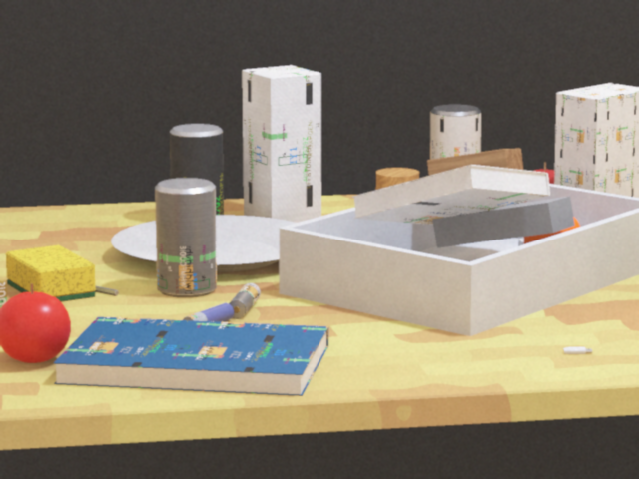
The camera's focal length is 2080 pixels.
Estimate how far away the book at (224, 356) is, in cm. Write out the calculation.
Real span ≈ 24.7 cm
Endpoints: (64, 350), (320, 361)
Span in pixels = √((320 - 64)² + (361 - 350)²) = 256 px
Depth = focal length × real span / span in pixels = 2080 × 24.7 / 256 = 200.7 cm
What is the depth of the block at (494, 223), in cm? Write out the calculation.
Real span ≈ 15.7 cm
Endpoints: (434, 232), (572, 212)
Span in pixels = √((572 - 434)² + (232 - 212)²) = 139 px
Depth = focal length × real span / span in pixels = 2080 × 15.7 / 139 = 234.9 cm
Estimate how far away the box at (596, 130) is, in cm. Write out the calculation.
Real span ≈ 13.2 cm
Endpoints: (596, 86), (596, 191)
Span in pixels = 191 - 86 = 105 px
Depth = focal length × real span / span in pixels = 2080 × 13.2 / 105 = 261.5 cm
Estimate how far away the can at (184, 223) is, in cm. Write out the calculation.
Real span ≈ 13.1 cm
Endpoints: (184, 178), (186, 297)
Span in pixels = √((186 - 184)² + (297 - 178)²) = 119 px
Depth = focal length × real span / span in pixels = 2080 × 13.1 / 119 = 229.0 cm
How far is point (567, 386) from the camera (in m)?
1.96
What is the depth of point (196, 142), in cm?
256.5
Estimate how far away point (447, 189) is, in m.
2.21
